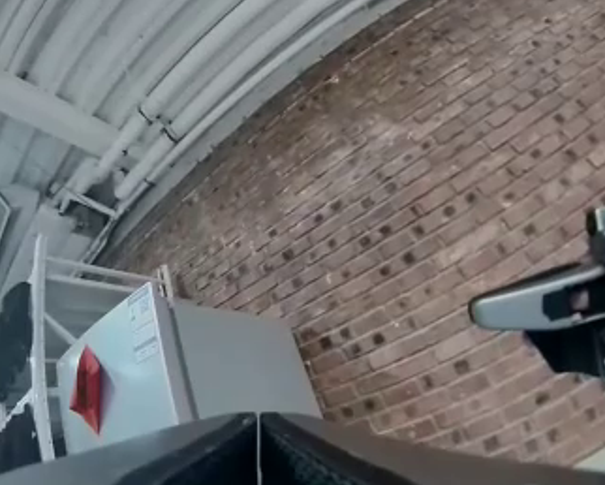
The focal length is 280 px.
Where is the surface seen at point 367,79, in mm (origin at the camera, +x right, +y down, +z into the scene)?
(287, -685, 1138)

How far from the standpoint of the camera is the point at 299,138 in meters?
1.21

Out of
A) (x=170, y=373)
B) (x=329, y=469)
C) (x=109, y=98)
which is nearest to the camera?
(x=329, y=469)

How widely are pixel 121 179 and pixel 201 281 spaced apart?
0.78 m

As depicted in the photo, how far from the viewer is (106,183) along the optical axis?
139.0 cm

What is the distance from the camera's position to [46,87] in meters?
1.03

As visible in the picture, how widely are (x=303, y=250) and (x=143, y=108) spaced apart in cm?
95.6

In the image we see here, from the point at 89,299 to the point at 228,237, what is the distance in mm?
659

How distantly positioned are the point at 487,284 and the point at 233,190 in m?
1.07

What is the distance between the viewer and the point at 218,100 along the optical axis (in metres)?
1.22

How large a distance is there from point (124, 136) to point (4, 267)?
1488mm

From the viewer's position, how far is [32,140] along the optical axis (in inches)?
46.79

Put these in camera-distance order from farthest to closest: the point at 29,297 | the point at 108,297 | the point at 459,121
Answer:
the point at 108,297 → the point at 459,121 → the point at 29,297

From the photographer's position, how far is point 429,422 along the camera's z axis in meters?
0.70

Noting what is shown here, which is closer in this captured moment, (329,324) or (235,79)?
(329,324)

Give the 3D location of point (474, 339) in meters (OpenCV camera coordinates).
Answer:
(0.490, 0.258, 0.729)

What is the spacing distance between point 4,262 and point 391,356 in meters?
2.42

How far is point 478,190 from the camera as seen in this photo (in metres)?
0.84

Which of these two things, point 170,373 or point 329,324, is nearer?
point 170,373

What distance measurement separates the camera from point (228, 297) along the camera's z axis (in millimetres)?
1134

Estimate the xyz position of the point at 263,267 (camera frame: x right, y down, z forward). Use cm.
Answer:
(-15.0, 9.9, 109.9)

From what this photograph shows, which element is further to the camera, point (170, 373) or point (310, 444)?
point (170, 373)

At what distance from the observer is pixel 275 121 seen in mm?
1308
